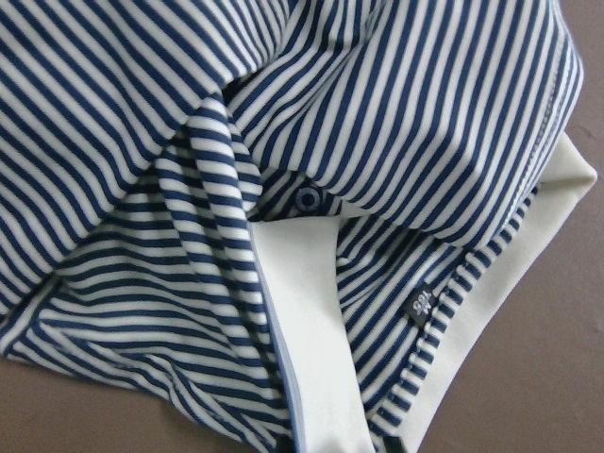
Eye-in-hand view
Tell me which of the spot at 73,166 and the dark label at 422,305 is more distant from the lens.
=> the dark label at 422,305
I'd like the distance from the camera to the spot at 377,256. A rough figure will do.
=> 18 cm
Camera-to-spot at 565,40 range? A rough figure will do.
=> 16 cm
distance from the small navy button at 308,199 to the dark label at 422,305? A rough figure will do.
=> 6 cm
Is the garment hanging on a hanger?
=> No, it's lying on a brown surface.
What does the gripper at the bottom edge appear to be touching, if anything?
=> Possibly the garment; it's hard to tell.
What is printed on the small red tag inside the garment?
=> The tag is dark, not red; its light marks are hard to read.
